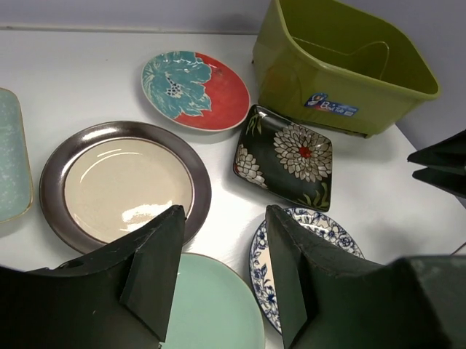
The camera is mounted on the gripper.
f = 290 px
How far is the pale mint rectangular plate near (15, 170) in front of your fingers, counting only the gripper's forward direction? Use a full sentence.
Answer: Moving straight along its axis, the tool tip reaches the level of the pale mint rectangular plate near (15, 170) after 15.6 centimeters.
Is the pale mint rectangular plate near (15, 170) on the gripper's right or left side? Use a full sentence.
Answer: Relative to the end effector, the pale mint rectangular plate near (15, 170) falls on the left.
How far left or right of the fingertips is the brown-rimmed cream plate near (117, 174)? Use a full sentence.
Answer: The left-right offset of the brown-rimmed cream plate near (117, 174) with respect to the end effector is 16.5 centimeters left.
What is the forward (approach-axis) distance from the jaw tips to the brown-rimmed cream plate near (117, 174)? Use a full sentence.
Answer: In the pointing direction, the distance still to close between the jaws and the brown-rimmed cream plate near (117, 174) is 18.5 centimeters.
